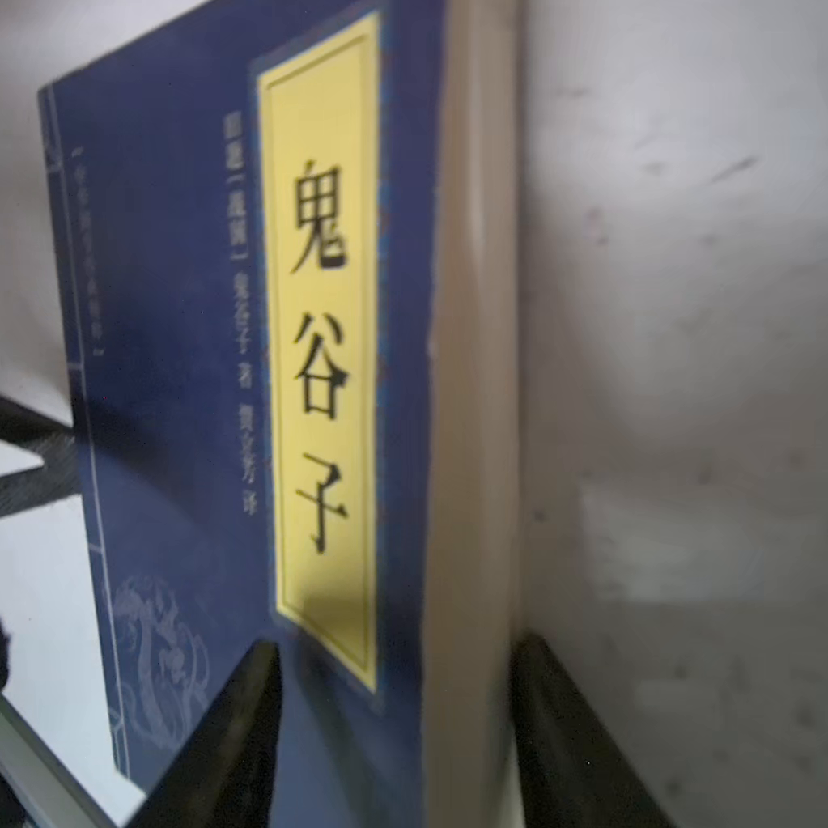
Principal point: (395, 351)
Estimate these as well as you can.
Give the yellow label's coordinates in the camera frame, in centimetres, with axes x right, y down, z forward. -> (-1.3, -3.8, 8.4)
